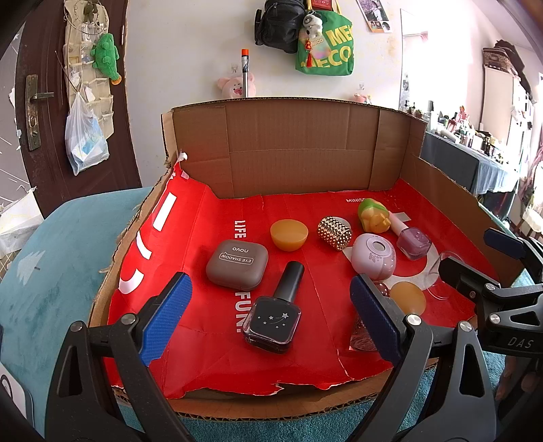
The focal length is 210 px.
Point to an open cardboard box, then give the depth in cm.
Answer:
(299, 150), 26.6 cm

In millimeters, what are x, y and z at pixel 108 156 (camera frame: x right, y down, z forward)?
(-659, -246, 642)

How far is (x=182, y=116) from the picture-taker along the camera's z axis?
22.2 cm

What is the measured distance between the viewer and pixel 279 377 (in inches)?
3.96

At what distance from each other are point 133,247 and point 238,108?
0.626ft

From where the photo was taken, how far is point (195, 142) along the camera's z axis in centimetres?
24.3

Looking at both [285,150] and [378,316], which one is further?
[285,150]

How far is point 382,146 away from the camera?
269 millimetres

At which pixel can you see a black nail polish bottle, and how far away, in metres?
[277,313], 0.129 metres

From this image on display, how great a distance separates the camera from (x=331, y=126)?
0.824ft

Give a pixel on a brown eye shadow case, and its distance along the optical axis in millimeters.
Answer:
(237, 262), 169 millimeters

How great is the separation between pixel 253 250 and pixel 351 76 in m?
1.269

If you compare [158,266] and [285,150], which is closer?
[158,266]

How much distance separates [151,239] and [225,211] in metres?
0.116

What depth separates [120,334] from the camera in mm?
55

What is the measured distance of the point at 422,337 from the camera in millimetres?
52

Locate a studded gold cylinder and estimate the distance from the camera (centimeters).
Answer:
(334, 233), 19.9 centimeters

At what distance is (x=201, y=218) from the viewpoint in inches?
8.85

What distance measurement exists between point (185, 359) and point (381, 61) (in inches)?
61.01

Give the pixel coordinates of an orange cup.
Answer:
[289, 235]

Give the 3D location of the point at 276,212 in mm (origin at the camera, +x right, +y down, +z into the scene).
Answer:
(9, -6, 263)

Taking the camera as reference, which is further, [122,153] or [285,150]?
[122,153]
